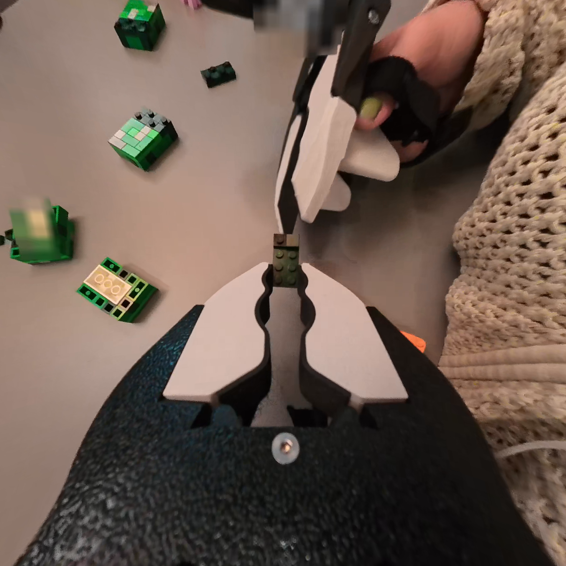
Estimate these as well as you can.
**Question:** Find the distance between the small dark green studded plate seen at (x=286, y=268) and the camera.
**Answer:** About 14.4 cm.

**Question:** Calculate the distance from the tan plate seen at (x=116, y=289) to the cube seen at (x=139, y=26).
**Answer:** About 28.1 cm.

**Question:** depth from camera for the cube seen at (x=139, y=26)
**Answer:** About 24.5 cm.

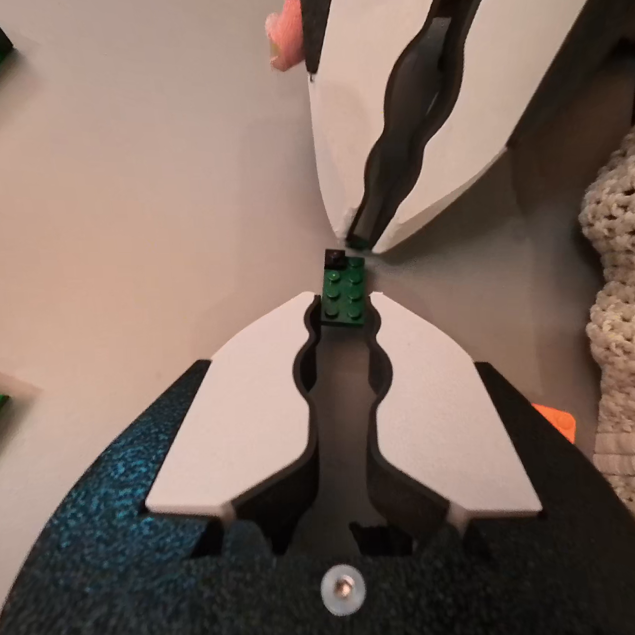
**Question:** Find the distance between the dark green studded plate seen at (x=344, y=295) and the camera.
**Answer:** About 14.3 cm.

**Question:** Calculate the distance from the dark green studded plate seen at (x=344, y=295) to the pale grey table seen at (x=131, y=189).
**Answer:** About 10.0 cm.

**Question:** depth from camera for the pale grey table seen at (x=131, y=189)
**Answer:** About 16.4 cm.

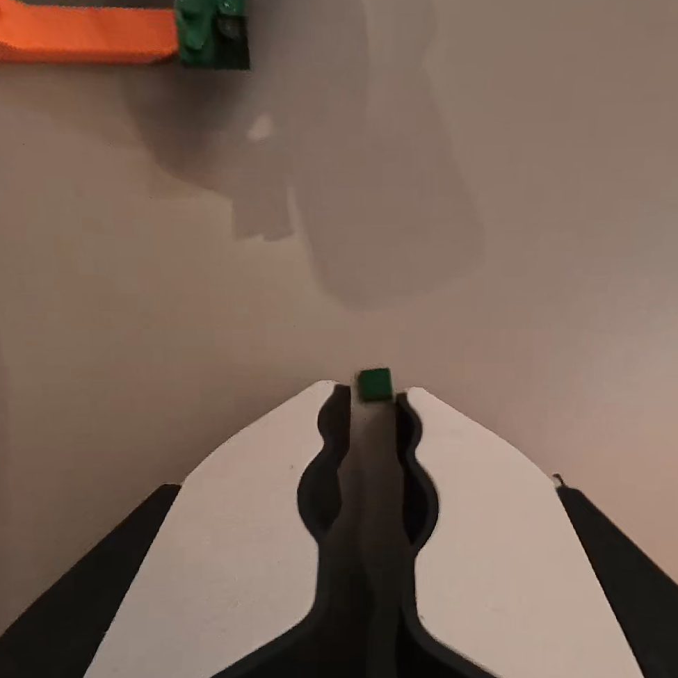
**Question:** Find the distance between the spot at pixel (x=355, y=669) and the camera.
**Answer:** About 12.2 cm.

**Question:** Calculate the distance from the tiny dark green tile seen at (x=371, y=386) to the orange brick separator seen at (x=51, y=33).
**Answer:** About 14.4 cm.

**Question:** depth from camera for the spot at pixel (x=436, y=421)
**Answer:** About 10.9 cm.

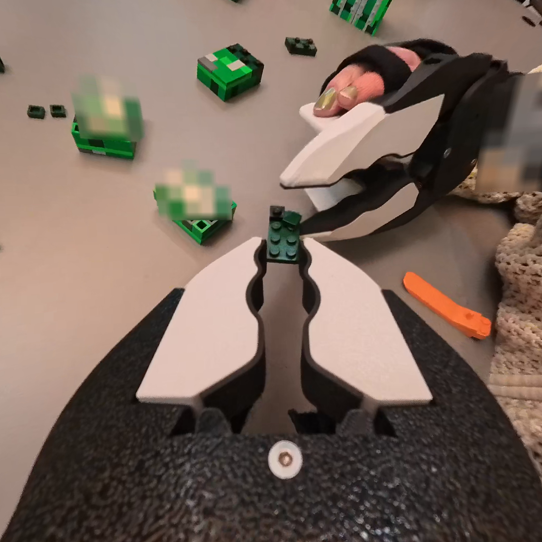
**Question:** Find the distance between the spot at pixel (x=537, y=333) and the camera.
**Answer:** About 17.6 cm.

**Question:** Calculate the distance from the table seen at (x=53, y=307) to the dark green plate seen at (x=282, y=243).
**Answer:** About 12.2 cm.

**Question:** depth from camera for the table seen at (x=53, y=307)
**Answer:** About 15.1 cm.

